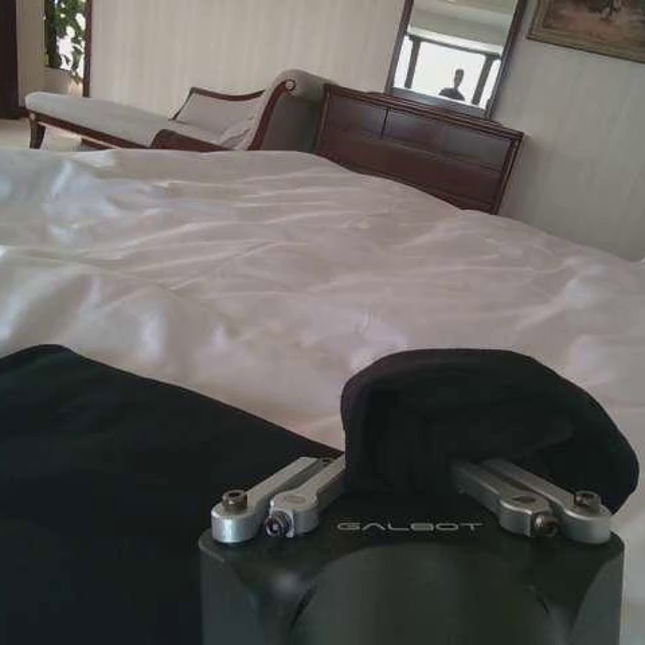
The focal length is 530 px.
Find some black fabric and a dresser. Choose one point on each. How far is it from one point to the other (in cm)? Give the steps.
Black fabric: at (86, 470), depth ≈ 26.5 cm
Dresser: at (450, 155), depth ≈ 289.4 cm
Difference in the image plane ≈ 119.0 cm
Depth difference = 289.4 - 26.5 = 262.9 cm
Total distance = sqrt(difference in the image plane^2 + depth difference^2) = sqrt(119.0^2 + 262.9^2) = 288.6 cm
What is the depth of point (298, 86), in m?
2.785
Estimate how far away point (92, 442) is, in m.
0.284
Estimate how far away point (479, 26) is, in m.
3.043
